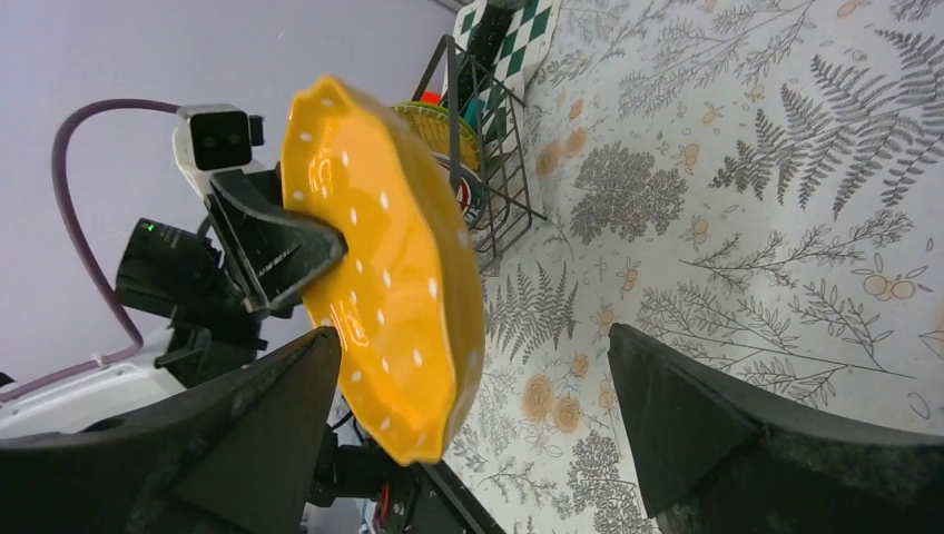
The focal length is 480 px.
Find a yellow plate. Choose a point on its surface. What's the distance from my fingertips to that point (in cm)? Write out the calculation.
Where the fingertips would meet: at (474, 331), depth ≈ 14.9 cm
Yellow plate: at (397, 299), depth ≈ 23.6 cm
Ahead = object depth − fingertip depth = 23.6 − 14.9 = 8.7 cm
Right of the fingertips ≈ -3.8 cm
Down from the fingertips ≈ -0.5 cm
Distance = √(ahead² + right² + down²) = √(8.7² + (-3.8)² + (-0.5)²) = 9.5 cm
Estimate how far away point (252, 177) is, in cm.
33.8
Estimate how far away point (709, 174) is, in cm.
31.6
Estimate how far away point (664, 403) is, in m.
0.10
